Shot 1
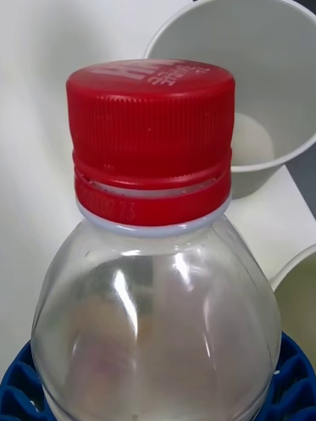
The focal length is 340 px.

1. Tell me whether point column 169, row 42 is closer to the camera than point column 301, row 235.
yes
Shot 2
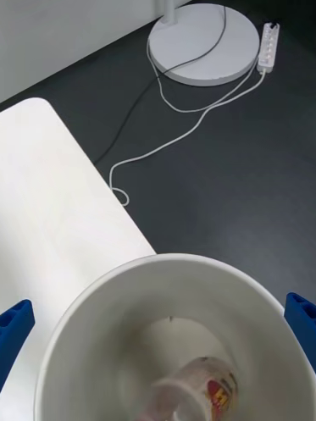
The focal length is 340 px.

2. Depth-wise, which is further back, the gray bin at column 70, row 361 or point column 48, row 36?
point column 48, row 36
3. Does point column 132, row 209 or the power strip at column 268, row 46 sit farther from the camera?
the power strip at column 268, row 46
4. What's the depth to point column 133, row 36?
1828 mm
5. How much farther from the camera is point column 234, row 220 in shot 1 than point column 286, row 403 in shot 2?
266 mm
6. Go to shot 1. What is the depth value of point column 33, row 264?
572 mm
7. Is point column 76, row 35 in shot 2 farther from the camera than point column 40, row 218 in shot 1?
yes
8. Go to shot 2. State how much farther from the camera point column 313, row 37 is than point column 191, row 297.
1404 mm
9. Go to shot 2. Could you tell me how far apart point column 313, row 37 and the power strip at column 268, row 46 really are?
317 mm
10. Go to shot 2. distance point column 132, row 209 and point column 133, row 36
1063 mm
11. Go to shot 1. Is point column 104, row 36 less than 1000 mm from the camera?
yes
